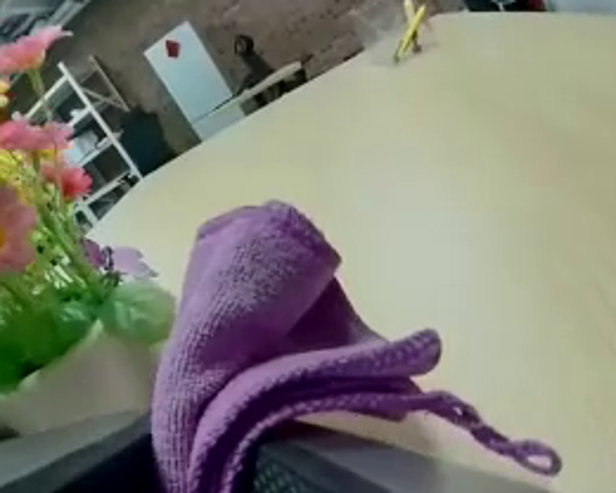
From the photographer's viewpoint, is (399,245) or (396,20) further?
(396,20)

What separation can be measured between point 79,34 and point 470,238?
4941mm

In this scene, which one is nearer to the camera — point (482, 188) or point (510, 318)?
point (510, 318)

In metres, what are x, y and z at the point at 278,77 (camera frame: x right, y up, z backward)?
(-0.153, 1.112, -2.240)

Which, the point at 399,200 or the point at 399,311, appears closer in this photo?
the point at 399,311

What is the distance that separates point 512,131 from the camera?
0.920ft

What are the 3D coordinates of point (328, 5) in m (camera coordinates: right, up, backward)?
(0.328, 2.432, -3.341)

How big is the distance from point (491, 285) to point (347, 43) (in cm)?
398.1

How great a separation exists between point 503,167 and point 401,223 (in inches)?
3.30

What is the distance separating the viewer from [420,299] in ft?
0.651

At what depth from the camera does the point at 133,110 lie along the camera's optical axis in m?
3.441

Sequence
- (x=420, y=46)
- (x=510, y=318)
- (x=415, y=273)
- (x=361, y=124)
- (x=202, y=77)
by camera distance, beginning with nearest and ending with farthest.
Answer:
1. (x=510, y=318)
2. (x=415, y=273)
3. (x=361, y=124)
4. (x=420, y=46)
5. (x=202, y=77)

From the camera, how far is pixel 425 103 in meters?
0.414

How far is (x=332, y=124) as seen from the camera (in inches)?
20.63

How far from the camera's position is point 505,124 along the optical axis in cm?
29.4

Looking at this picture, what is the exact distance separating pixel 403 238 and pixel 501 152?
106 millimetres

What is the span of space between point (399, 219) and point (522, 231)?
0.282 feet

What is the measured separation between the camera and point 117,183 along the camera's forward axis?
3774 mm

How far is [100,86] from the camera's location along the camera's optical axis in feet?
12.089

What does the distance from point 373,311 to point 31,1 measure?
4.527m

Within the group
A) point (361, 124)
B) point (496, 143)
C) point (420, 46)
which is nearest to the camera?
point (496, 143)

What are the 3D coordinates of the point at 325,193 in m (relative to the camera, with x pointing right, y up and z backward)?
(0.018, 0.052, -0.360)

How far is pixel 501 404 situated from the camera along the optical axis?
0.442ft
